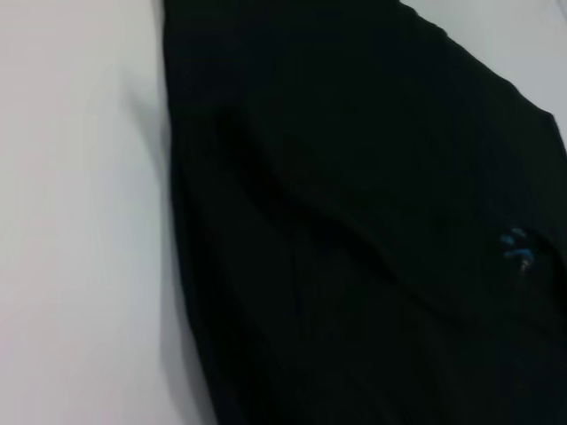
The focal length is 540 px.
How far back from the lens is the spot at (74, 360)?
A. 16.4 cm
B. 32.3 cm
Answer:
A
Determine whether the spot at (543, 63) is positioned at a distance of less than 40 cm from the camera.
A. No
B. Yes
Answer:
A
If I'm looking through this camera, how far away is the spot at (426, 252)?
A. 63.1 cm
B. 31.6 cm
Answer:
B
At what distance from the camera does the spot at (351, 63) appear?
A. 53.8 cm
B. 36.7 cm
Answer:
B
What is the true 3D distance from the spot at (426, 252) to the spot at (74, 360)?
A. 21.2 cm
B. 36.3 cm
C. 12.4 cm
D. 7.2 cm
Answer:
A
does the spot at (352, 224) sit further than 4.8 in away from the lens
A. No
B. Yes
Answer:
B
